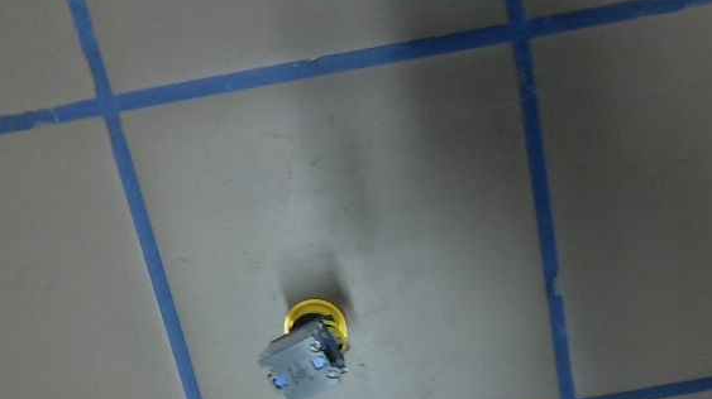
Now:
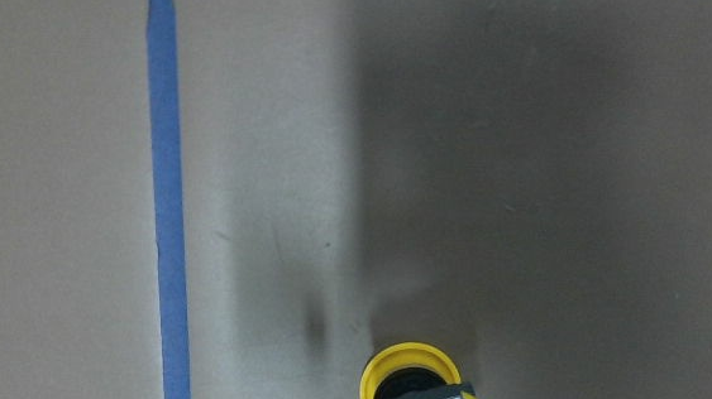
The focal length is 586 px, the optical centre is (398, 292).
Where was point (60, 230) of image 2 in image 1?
[93, 276]
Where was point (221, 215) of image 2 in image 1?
[181, 248]
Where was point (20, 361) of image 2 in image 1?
[89, 357]
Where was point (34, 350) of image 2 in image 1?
[95, 349]
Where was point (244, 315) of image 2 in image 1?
[208, 303]
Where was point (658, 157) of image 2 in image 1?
[428, 155]
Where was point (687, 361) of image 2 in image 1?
[486, 275]
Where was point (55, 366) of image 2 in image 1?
[109, 356]
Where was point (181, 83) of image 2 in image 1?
[139, 179]
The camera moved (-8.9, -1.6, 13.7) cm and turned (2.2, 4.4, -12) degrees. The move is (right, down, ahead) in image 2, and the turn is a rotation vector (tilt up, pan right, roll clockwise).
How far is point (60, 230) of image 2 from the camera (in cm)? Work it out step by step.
Same point in image 1: (93, 276)
Lens distortion: small
Without the rotation = (93, 276) rotated by (-2.2, -4.4, 12) degrees = (43, 228)
Shift in x = 43 - 60 = -17 px
Pixels from centre = 43 - 398 = -355 px
Depth = (focal length × move right - pixels from centre × move ahead) / shift = (586 × (-8.9) - (-355) × 13.7) / (-17) = (-5215.4 - (-4863.5)) / (-17) = -351.9 / (-17) = 20.7 cm
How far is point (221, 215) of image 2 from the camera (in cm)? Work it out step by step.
Same point in image 1: (181, 248)
Lens distortion: small
Without the rotation = (181, 248) rotated by (-2.2, -4.4, 12) degrees = (142, 219)
Shift in x = 142 - 221 = -79 px
Pixels from centre = 142 - 398 = -256 px
Depth = (focal length × move right - pixels from centre × move ahead) / shift = (586 × (-8.9) - (-256) × 13.7) / (-79) = (-5215.4 - (-3507.2)) / (-79) = -1708.2 / (-79) = 21.6 cm
